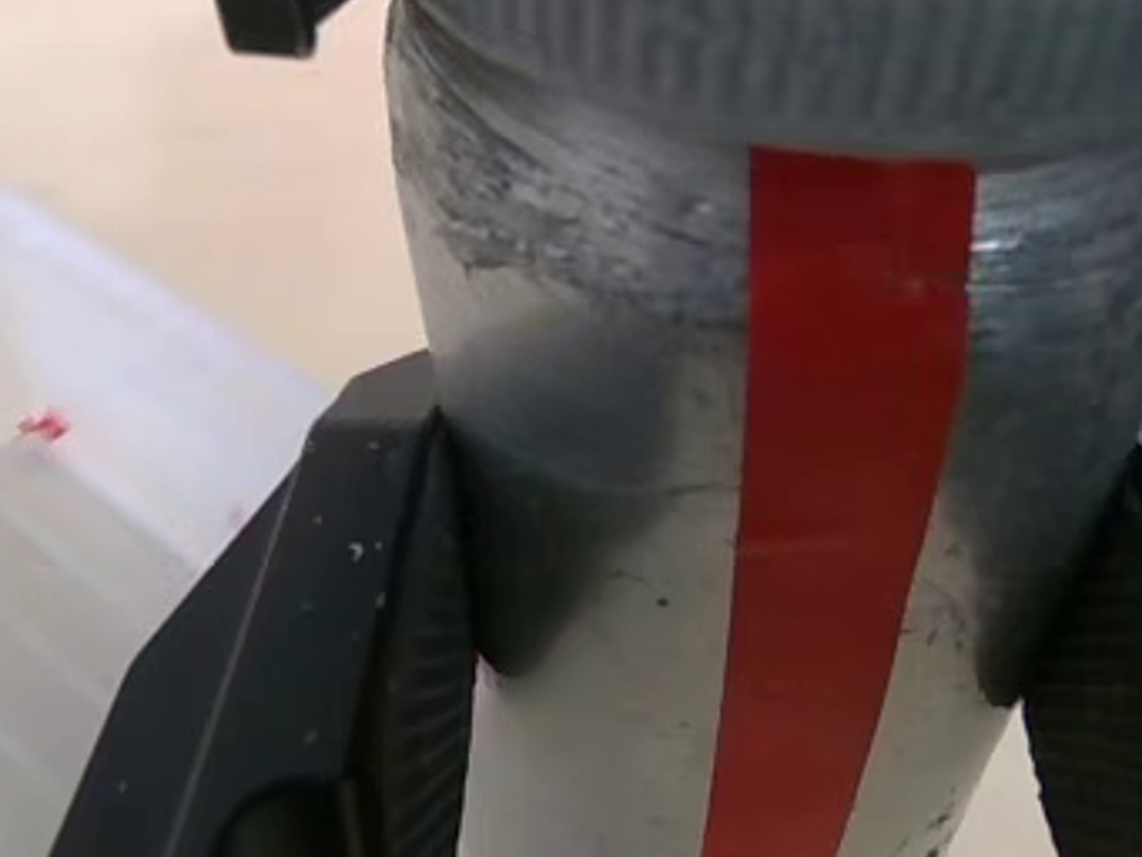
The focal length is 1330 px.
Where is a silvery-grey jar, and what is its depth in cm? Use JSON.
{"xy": [574, 768], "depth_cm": 8.4}
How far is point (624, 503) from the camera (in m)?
0.066
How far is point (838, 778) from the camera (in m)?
0.079
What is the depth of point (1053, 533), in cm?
7.0
